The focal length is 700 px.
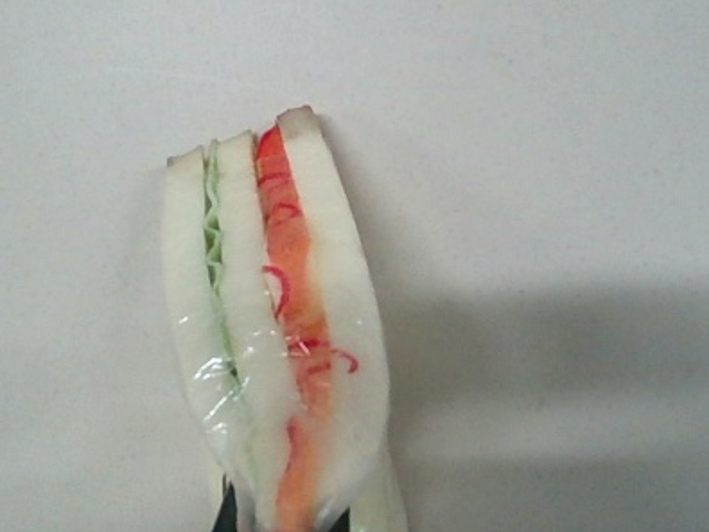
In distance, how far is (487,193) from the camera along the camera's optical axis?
0.693 feet

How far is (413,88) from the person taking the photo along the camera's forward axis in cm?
21.0

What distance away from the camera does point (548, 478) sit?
0.715ft

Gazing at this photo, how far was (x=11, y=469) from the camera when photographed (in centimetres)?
23.5

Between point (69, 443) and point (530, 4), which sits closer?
point (530, 4)

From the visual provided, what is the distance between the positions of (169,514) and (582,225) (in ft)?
0.537

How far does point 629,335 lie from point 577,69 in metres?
0.081

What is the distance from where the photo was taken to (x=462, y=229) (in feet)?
0.697

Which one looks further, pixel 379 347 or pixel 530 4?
pixel 530 4

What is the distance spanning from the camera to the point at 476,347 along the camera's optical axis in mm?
216

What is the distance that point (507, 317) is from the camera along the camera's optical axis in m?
0.214

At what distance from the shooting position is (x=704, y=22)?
7.93 inches

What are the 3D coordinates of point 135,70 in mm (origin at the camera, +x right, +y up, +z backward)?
(-68, 60, -215)

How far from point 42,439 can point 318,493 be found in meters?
0.142

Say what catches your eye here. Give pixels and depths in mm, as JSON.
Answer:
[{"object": "tray", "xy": [627, 119], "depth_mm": 206}, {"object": "sandwich", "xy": [277, 354], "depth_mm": 147}]

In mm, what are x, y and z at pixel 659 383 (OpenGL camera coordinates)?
(94, -36, -213)

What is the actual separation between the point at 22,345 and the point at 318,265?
0.126 m

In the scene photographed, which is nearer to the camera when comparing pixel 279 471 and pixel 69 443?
pixel 279 471
